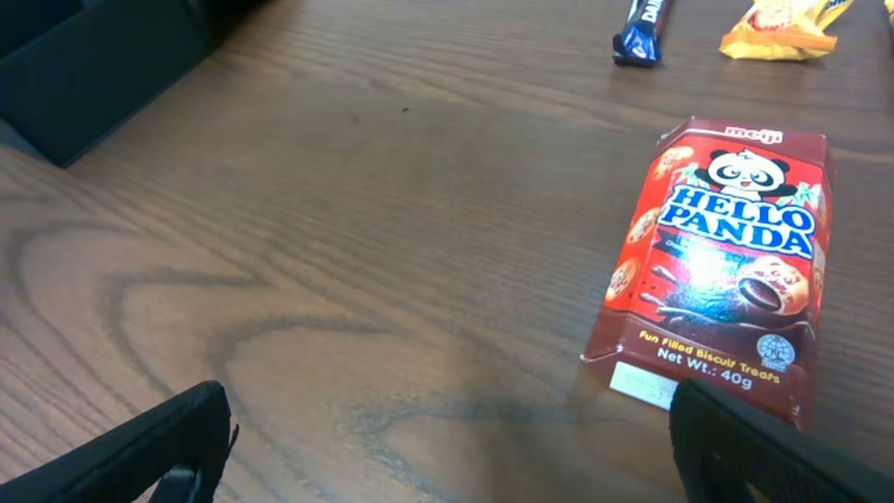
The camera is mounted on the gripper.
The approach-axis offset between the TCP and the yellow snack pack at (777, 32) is 25.3 cm.
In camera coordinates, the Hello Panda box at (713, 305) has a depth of 16.9 cm.
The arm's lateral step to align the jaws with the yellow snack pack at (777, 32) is 21.5 cm right.
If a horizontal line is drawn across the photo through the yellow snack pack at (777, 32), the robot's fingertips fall below it.
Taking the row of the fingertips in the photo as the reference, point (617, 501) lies below it.
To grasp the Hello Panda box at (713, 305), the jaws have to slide right.
